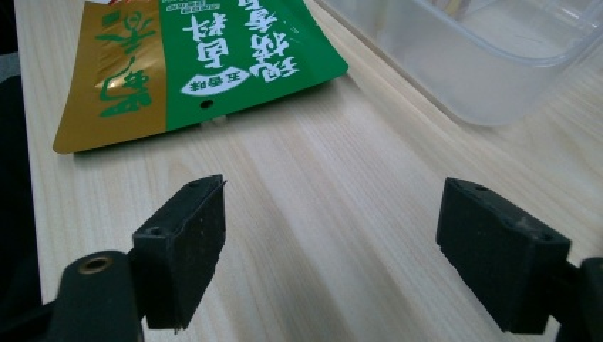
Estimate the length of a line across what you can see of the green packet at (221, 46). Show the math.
True size ~ 16.5 cm
Endpoints: (71, 80), (316, 25)
Size in the image = sqrt((316 - 71)**2 + (80 - 25)**2) = 251 px
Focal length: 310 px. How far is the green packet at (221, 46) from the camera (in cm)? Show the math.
Distance from the camera = focal length * true size / size in the image = 310 * 16.5 / 251 = 20.4 cm
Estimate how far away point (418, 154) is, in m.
0.160
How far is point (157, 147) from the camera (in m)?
0.172
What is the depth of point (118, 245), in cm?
14.3
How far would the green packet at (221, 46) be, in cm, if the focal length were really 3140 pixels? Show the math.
Distance from the camera = focal length * true size / size in the image = 3140 * 16.5 / 251 = 206.4 cm
